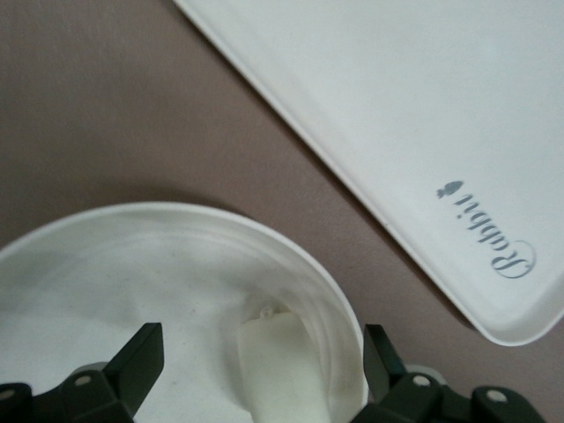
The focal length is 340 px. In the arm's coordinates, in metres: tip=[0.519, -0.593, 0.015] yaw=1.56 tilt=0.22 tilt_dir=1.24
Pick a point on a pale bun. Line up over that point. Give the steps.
Pale bun: pixel (277, 361)
Going straight down, the gripper lands at: (263, 344)
Offset right in the picture ≈ 0.004 m
Offset up in the picture ≈ -0.003 m
Picture right, in the arm's axes = (cos(yaw), sin(yaw)) = (cos(1.56), sin(1.56)) = (0.011, 1.000)
Picture up, in the arm's axes = (-sin(yaw), cos(yaw)) = (-1.000, 0.011)
Move = offset right × picture right + offset up × picture up = 0.004 × (0.011, 1.000) + (-0.003) × (-1.000, 0.011) = (0.003, 0.004) m
New position = tip + move = (0.519, -0.593) + (0.003, 0.004) = (0.522, -0.589) m
Length of the move = √(0.003² + 0.004²) = 0.005 m
Lined up already (within 0.02 m)? 0.005 < 0.02, so yes
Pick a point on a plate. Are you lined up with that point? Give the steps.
Plate: pixel (132, 263)
Going straight down, the gripper lands at: (263, 344)
Offset right in the picture ≈ -0.057 m
Offset up in the picture ≈ 0.042 m
Picture right, in the arm's axes = (cos(yaw), sin(yaw)) = (cos(1.56), sin(1.56)) = (0.011, 1.000)
Picture up, in the arm's axes = (-sin(yaw), cos(yaw)) = (-1.000, 0.011)
Move = offset right × picture right + offset up × picture up = -0.057 × (0.011, 1.000) + 0.042 × (-1.000, 0.011) = (-0.043, -0.057) m
New position = tip + move = (0.519, -0.593) + (-0.043, -0.057) = (0.476, -0.650) m
Length of the move = √((-0.043)² + (-0.057)²) = 0.071 m
Lined up (within 0.02 m)? 0.071 ≥ 0.02, so no
